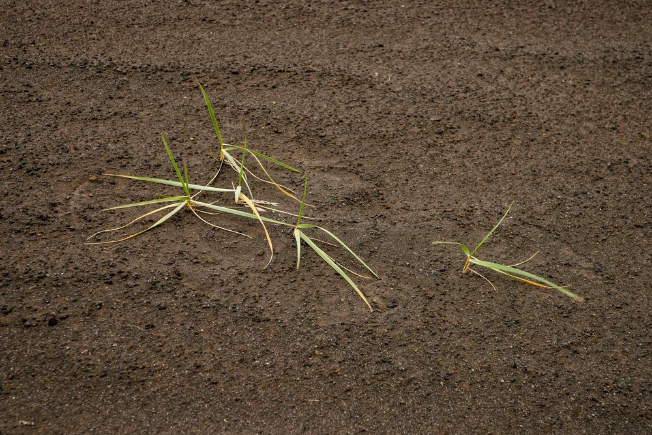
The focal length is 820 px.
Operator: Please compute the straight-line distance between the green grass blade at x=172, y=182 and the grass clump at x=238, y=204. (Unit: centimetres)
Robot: The distance from the green grass blade at x=172, y=182 to the grass clump at x=238, y=204 is 17.0 centimetres.
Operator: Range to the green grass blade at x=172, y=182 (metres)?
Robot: Relative to the camera, the green grass blade at x=172, y=182 sits at a depth of 1.991 metres.
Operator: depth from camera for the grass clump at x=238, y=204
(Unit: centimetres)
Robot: The distance from the camera to the grass clump at x=238, y=204 is 202.3 centimetres.
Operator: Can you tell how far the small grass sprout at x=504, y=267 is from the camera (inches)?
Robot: The distance from the camera to the small grass sprout at x=504, y=267 is 73.6 inches.
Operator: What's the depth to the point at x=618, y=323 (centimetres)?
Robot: The point at x=618, y=323 sits 186.0 centimetres from the camera.
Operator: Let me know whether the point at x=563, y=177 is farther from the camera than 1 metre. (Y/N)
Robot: Y.
